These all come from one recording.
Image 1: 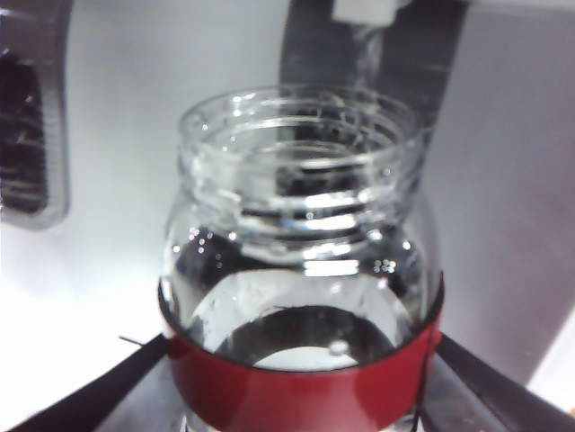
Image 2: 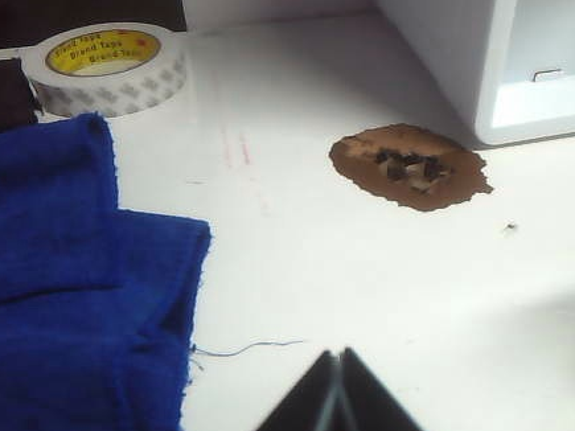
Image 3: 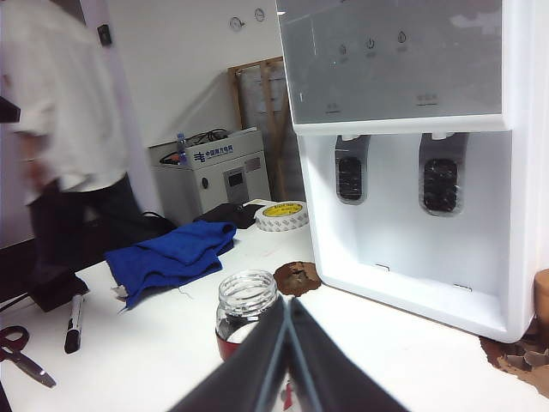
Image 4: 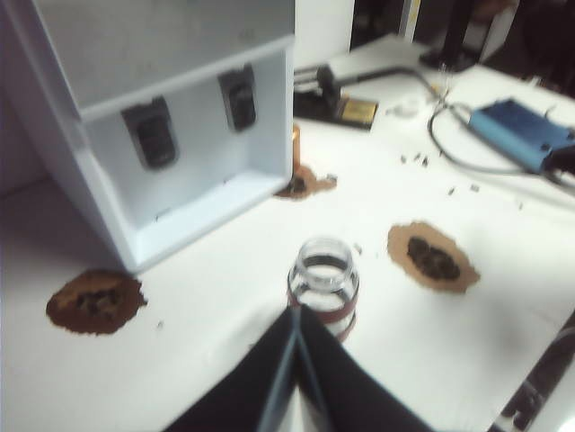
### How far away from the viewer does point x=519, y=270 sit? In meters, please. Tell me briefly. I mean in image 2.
The distance from the camera to point x=519, y=270 is 0.303 m.

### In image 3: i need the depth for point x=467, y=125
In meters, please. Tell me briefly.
The camera is separated from point x=467, y=125 by 0.316 m.

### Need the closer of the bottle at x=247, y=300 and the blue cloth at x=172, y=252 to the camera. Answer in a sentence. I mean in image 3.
Comparing how far the bottle at x=247, y=300 and the blue cloth at x=172, y=252 are from the camera, the nearer is the bottle.

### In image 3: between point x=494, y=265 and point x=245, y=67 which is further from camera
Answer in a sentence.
Between point x=494, y=265 and point x=245, y=67, the more distant from the lens is point x=245, y=67.

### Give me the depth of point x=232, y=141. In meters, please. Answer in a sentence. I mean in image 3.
Relative to the camera, point x=232, y=141 sits at a depth of 1.978 m.

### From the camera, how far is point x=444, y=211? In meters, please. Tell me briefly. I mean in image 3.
Along the camera's viewing axis, point x=444, y=211 is 0.367 m out.

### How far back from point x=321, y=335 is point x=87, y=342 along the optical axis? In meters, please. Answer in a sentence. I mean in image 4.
From the camera, point x=87, y=342 is more distant than point x=321, y=335 by 0.336 m.

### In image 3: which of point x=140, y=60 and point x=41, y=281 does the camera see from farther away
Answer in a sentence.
From the camera's viewpoint, the farther of point x=140, y=60 and point x=41, y=281 is point x=140, y=60.

